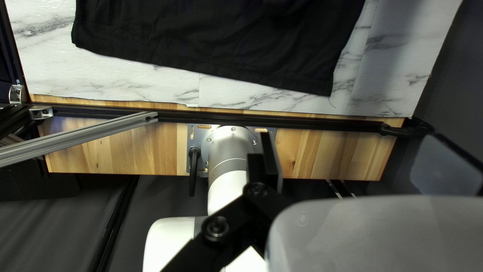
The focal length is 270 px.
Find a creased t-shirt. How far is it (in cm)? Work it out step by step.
Pixel: (269, 42)
Edges: (81, 47), (343, 47)
Size in pixels = 343 − 81 = 262 px
Real size ≈ 46.1 cm
Distance = focal length × real size / size in pixels = 270 × 46.1 / 262 = 47.5 cm
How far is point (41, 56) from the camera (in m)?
0.46
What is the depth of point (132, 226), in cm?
89.8
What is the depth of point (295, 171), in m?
0.62
